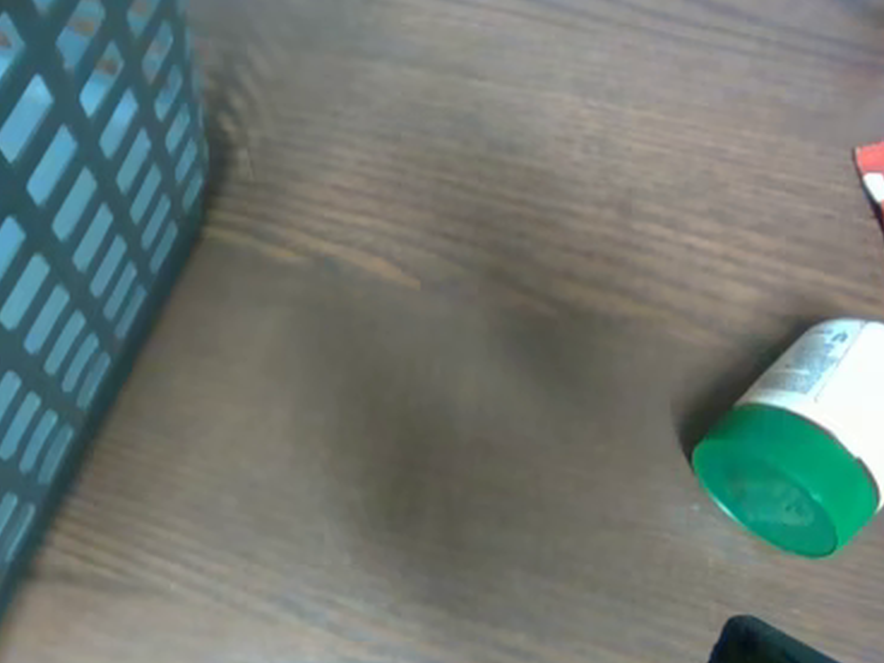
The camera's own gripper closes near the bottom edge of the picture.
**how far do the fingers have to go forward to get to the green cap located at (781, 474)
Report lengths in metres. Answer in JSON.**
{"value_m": 0.183}

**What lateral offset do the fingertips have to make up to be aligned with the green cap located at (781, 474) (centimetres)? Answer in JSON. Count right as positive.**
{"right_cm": 17.4}

